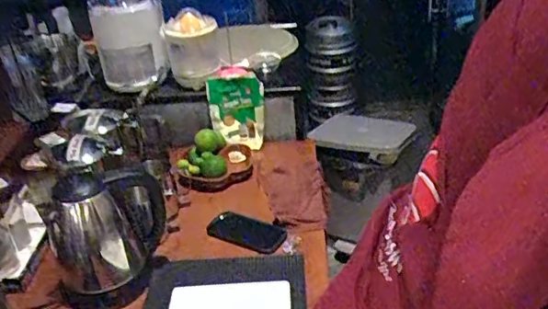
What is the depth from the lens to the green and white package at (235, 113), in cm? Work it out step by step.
Opposite edges: (234, 66), (234, 144)
True size across the view ≈ 20.7 cm
Size in pixels = 144 − 66 = 78 px
Focal length ≈ 560 px
Distance = focal length × true size ÷ size in pixels = 560 × 20.7 ÷ 78 = 148.6 cm
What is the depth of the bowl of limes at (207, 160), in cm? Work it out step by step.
Opposite edges: (172, 166), (253, 166)
True size across the view ≈ 20.1 cm
Size in pixels = 253 − 172 = 81 px
Distance = focal length × true size ÷ size in pixels = 560 × 20.1 ÷ 81 = 139.0 cm
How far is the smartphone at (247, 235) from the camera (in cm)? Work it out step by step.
Opposite edges: (210, 222), (283, 243)
True size across the view ≈ 16.2 cm
Size in pixels = √((283 − 210)² + (243 − 222)²) = 76 px
Distance = focal length × true size ÷ size in pixels = 560 × 16.2 ÷ 76 = 119.4 cm
